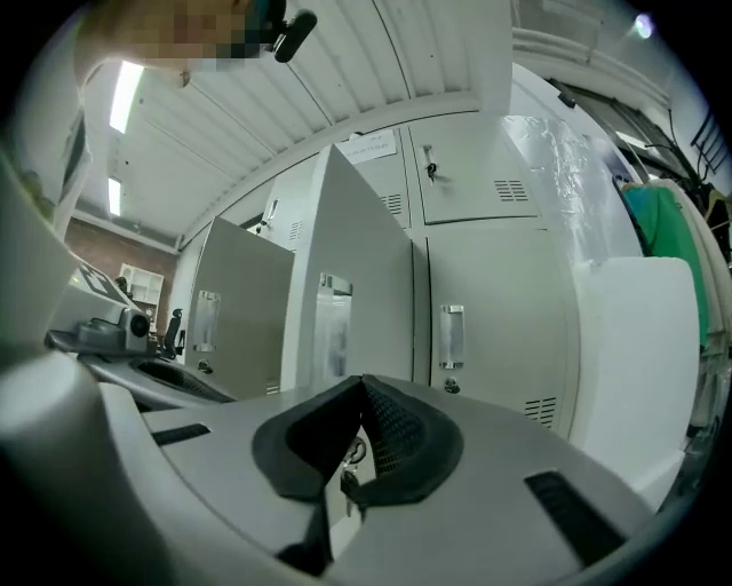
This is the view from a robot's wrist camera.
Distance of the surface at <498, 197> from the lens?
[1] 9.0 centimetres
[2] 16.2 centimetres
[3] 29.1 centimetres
3

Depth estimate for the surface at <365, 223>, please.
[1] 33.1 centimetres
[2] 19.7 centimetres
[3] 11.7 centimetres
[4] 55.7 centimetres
2

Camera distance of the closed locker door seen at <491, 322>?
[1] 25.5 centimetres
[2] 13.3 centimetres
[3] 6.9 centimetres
1

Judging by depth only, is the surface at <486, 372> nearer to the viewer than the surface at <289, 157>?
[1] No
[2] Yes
2

